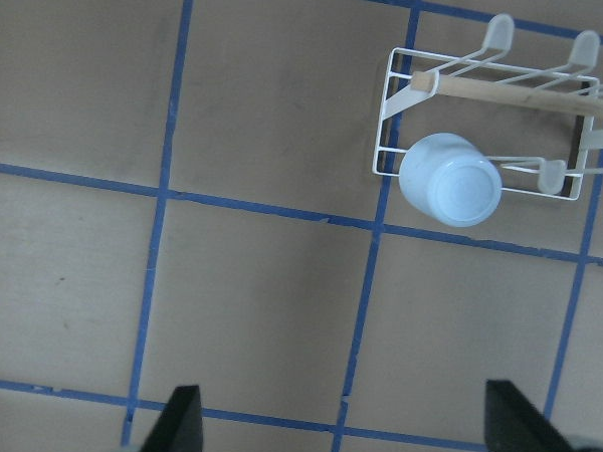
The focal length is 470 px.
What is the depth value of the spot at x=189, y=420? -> Around 5.2 in
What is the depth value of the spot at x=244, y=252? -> Around 20.2 in
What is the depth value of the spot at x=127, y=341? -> Around 20.4 in
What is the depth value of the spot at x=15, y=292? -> Around 20.1 in
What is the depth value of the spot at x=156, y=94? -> Around 19.4 in
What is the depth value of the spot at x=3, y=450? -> Around 20.7 in
